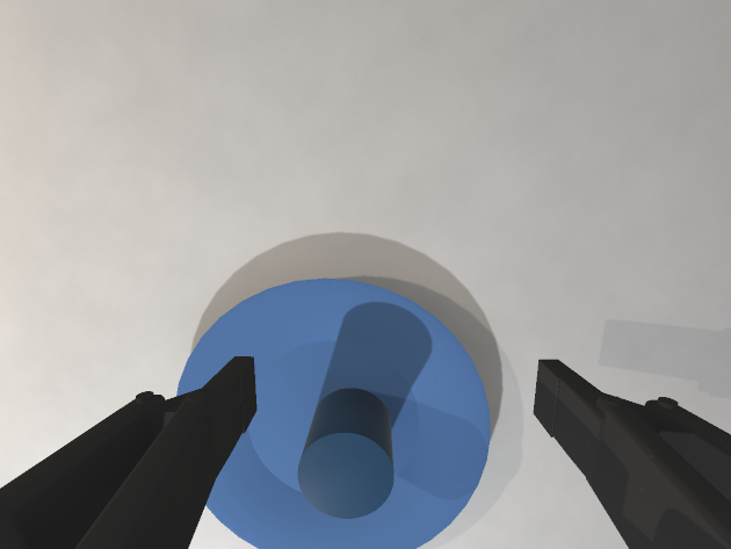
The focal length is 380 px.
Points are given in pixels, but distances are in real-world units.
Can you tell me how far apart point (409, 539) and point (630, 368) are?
19.5 centimetres

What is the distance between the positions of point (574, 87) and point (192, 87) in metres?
0.235

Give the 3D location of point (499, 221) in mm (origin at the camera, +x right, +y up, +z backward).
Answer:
(86, 35, -246)

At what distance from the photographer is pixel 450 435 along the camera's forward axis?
261 millimetres

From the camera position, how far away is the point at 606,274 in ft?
0.818

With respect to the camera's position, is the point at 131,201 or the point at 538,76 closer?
the point at 538,76

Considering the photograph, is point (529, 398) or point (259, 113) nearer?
point (259, 113)

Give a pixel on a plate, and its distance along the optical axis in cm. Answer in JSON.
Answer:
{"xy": [321, 360], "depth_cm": 26.2}

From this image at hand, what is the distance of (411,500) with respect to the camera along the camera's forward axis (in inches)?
10.69

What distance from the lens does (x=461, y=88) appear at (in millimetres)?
232

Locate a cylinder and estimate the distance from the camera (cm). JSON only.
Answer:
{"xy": [348, 455], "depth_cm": 21.5}

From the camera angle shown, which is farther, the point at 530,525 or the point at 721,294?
the point at 530,525

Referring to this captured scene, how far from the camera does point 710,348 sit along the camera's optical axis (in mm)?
256

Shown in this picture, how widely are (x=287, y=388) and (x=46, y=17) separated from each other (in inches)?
10.93

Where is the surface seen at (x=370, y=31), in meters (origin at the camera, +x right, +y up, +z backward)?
(0.003, 0.146, -0.228)

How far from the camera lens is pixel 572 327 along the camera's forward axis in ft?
0.841

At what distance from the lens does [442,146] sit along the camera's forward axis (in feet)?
0.783

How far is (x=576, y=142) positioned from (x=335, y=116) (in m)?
0.150

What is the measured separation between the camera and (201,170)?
246 millimetres
